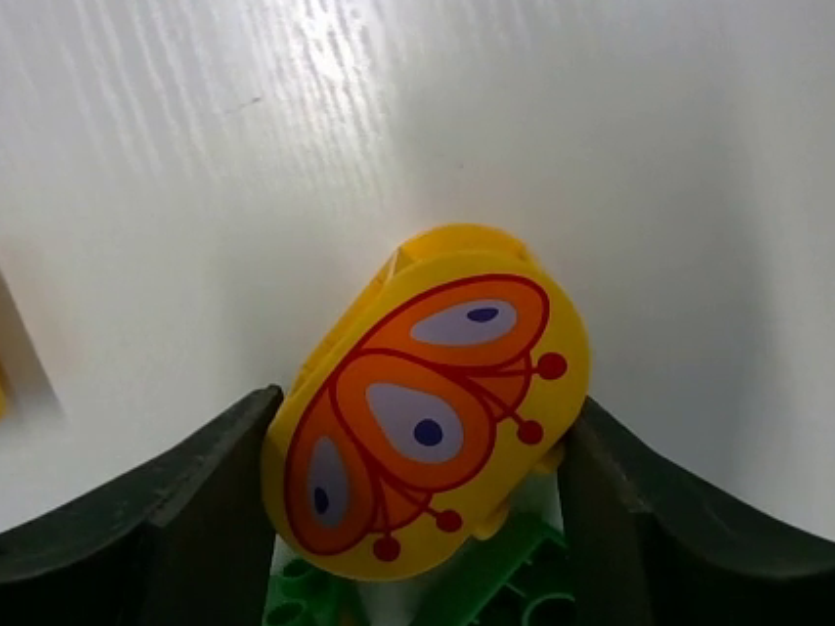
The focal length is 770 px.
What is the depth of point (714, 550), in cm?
7.3
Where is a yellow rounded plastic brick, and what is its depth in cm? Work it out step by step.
Location: (433, 392)
Edges: (309, 560), (545, 273)
Size in the image = √((545 − 309)² + (560 − 273)²) = 372 px
Physical size ≈ 6.2 cm
Distance from the camera = focal length × physical size / size in the image = 770 × 6.2 / 372 = 12.8 cm
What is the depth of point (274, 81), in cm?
14.2
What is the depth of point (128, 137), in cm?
14.4
